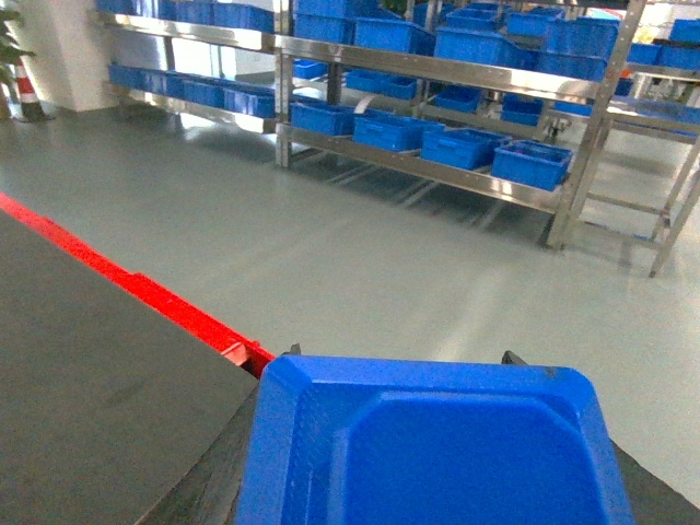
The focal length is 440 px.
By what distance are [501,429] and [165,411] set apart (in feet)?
1.411

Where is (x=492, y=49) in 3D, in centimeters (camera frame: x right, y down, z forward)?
(67.5, -114.0, 223.2)

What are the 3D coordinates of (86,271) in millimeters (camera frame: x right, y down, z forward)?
(-383, -2, 618)

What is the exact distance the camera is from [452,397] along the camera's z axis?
0.215 ft

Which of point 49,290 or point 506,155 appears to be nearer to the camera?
point 49,290

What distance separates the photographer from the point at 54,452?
0.377 m

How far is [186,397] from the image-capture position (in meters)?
0.441

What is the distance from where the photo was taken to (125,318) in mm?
536

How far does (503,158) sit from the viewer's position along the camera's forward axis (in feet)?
7.922

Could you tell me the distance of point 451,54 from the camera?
2341 mm

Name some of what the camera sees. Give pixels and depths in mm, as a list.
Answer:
- belt (97, 361): 473 mm

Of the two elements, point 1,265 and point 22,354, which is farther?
point 1,265

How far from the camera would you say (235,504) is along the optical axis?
0.064 metres

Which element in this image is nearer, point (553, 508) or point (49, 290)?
point (553, 508)

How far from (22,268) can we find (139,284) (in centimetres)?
16.9

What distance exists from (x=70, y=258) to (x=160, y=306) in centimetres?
19.3

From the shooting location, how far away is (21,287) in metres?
0.577

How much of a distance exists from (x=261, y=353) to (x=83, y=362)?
0.612 feet
